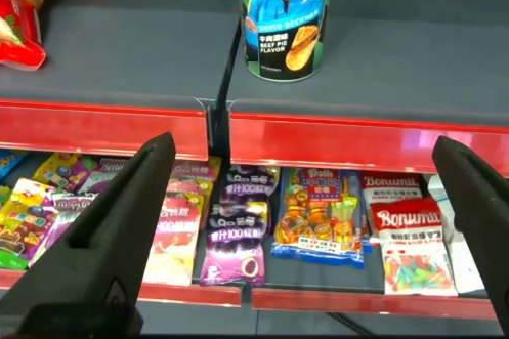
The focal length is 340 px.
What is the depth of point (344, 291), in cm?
56.9
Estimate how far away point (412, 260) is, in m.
0.580
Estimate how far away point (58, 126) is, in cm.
26.2
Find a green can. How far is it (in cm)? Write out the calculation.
Position in the image: (284, 24)
Edges: (244, 26), (324, 26)
Span in the image = 324 - 244 = 80 px
Real span ~ 5.8 cm
Distance = focal length * real span / span in the image = 340 * 5.8 / 80 = 24.6 cm
